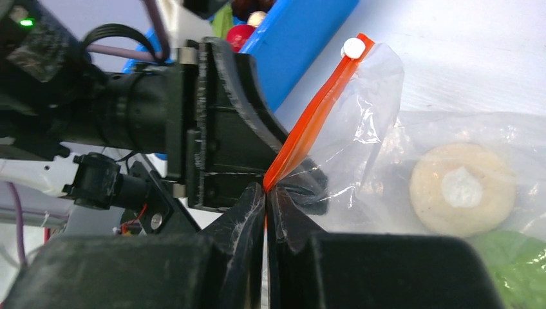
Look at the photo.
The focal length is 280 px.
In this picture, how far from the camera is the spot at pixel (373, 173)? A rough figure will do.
~12 inches
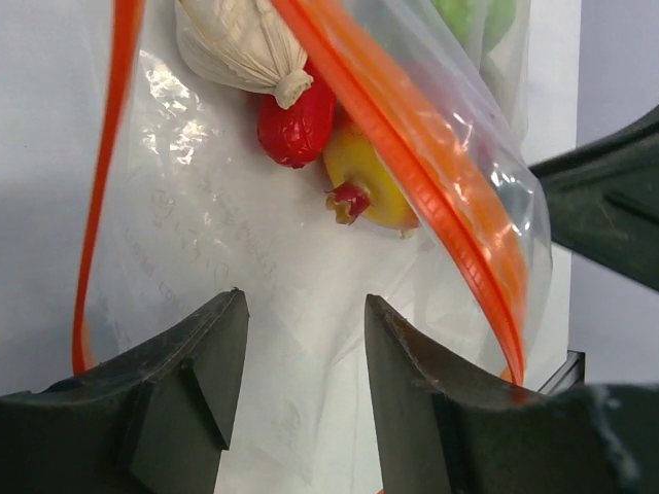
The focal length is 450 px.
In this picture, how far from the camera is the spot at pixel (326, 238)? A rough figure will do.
~9 inches
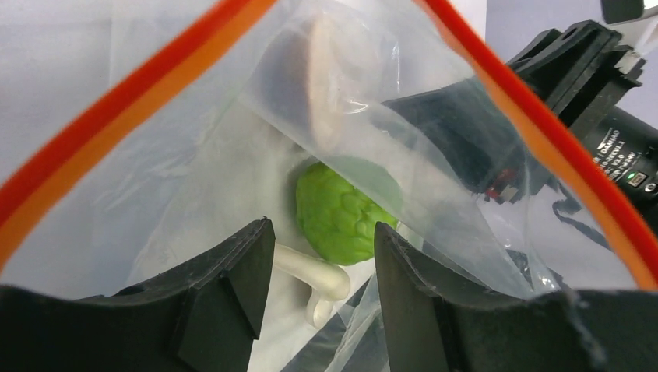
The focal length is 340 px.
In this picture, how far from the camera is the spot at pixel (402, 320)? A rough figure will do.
~3 inches
